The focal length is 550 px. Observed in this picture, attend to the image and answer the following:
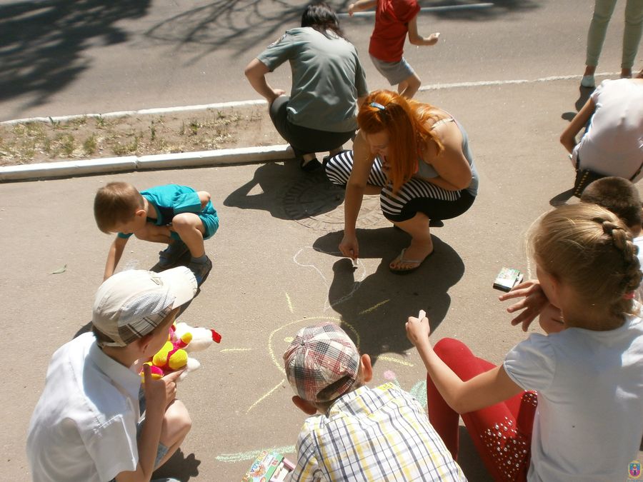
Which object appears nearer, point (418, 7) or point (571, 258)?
point (571, 258)

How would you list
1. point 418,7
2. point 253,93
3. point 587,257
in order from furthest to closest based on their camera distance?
point 253,93
point 418,7
point 587,257

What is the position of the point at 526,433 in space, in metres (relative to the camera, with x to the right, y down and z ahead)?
(0.75, 0.70, 2.02)

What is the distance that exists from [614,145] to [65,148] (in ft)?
14.3

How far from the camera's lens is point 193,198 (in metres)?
3.43

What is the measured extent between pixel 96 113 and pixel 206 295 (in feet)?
11.0

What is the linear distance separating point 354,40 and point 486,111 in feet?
9.55

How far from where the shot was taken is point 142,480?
1933 millimetres

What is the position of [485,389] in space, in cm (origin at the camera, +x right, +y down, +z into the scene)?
(53, 48, 177)

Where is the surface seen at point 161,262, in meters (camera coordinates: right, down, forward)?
(-1.04, 0.14, 3.57)

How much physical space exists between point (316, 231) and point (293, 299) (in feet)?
2.30

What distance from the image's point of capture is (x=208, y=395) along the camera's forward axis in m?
2.73

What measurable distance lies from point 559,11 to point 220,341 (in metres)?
7.27

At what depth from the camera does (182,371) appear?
2412 millimetres

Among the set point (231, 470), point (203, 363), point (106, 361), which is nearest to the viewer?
point (106, 361)

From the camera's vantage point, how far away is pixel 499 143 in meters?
4.60

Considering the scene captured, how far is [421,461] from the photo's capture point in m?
1.49

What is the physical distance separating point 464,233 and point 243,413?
1.91 metres

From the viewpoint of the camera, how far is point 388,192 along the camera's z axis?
330cm

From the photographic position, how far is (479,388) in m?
1.79

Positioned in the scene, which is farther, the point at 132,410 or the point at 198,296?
the point at 198,296

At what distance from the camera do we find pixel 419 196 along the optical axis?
3.25 metres

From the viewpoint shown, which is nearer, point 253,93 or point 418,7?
point 418,7
